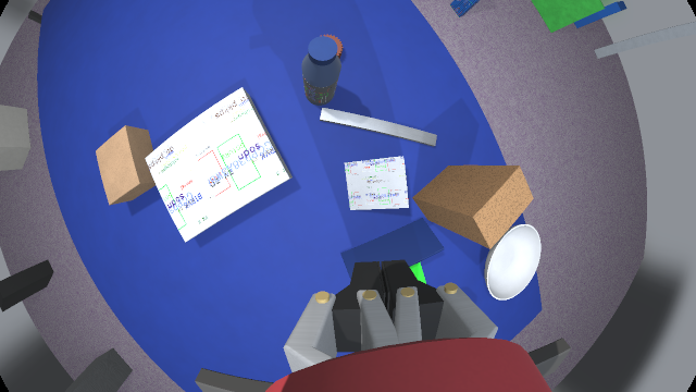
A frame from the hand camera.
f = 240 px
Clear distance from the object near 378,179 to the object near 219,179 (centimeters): 8
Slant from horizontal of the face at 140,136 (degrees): 90
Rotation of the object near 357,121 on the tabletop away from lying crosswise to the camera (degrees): 11
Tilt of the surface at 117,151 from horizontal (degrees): 0
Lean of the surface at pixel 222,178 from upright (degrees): 90
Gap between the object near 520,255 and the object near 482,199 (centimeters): 12
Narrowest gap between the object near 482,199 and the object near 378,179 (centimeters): 3
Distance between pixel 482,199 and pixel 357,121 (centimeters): 22
